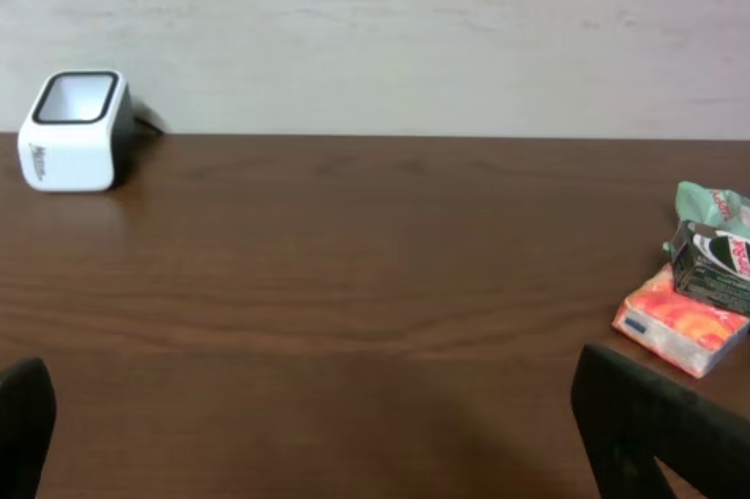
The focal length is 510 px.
Relative to the fingertips, the closer of the white box-shaped barcode scanner near column 76, row 133 and the packet near column 690, row 332 is the packet.
